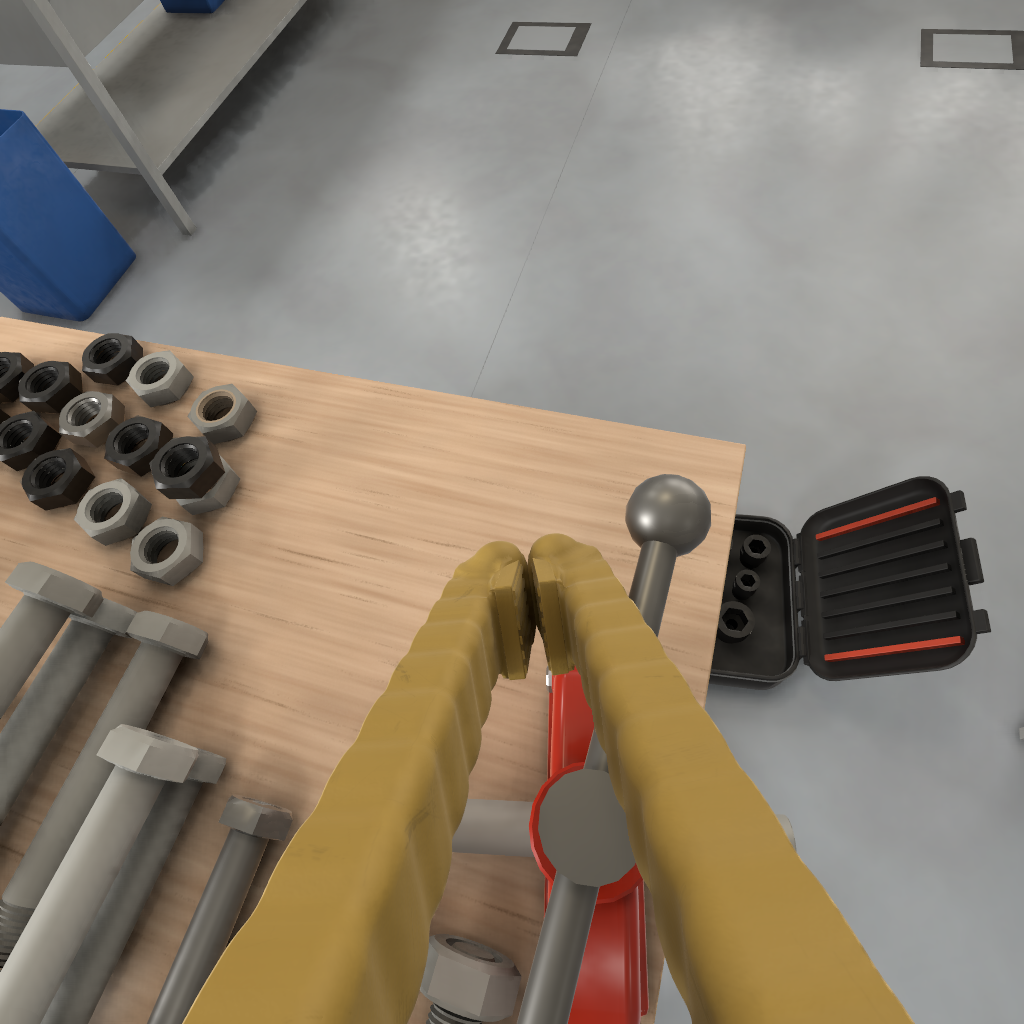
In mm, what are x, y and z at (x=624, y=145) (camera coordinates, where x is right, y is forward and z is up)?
(398, 2179, 1298)

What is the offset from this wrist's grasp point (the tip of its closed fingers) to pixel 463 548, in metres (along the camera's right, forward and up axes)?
(-0.054, 0.359, -0.004)

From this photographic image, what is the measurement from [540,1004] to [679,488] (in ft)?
0.522

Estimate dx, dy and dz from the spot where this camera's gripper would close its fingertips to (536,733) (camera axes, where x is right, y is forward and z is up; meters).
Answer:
(0.013, 0.273, -0.151)

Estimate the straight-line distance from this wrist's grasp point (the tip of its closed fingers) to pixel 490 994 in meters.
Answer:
0.310

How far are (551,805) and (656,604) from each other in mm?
73

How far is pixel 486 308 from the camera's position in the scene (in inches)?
74.34

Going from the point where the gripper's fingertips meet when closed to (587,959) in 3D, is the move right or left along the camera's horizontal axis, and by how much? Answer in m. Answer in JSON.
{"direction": "right", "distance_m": 0.023}

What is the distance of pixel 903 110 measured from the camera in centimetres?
208.8

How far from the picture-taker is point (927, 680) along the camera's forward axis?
1253mm

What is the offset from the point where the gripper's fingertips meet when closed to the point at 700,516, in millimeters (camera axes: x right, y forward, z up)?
(59, -13, 29)

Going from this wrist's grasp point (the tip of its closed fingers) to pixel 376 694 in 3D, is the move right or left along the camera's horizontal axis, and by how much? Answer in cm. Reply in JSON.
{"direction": "left", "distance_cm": 12.5}

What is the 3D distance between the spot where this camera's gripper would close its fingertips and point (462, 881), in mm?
340

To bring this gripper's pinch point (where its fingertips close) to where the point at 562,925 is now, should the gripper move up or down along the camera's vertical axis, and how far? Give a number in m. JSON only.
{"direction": "down", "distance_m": 0.084}

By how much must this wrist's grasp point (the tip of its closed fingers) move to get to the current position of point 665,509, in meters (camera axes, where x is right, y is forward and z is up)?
(0.047, -0.014, 0.032)

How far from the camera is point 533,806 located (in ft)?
0.877

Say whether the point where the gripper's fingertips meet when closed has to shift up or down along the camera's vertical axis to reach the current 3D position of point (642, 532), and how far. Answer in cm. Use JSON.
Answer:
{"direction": "up", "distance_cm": 2.3}

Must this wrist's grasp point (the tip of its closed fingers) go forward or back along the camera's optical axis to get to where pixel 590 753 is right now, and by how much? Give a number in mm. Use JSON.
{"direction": "back", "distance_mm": 38}

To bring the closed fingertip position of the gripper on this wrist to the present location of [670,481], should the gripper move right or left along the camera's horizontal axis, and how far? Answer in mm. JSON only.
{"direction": "right", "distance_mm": 50}
